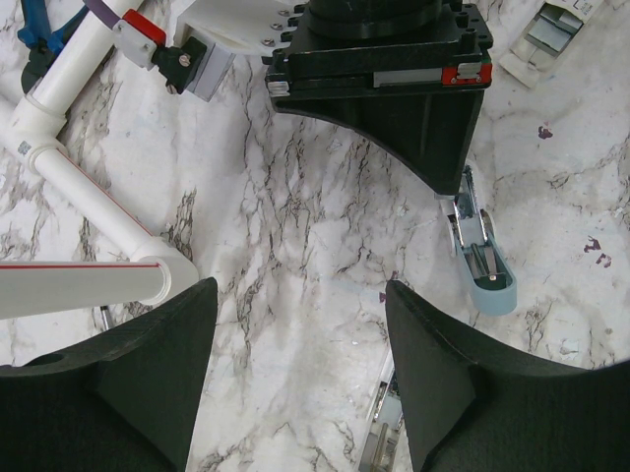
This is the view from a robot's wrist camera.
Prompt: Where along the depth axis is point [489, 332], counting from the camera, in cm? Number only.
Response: 25.6

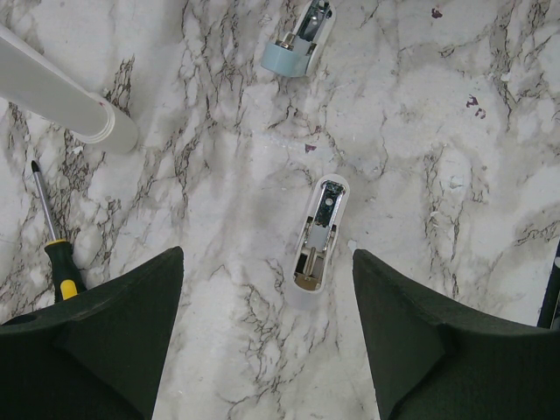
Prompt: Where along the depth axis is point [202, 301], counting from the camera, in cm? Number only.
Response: 27.9

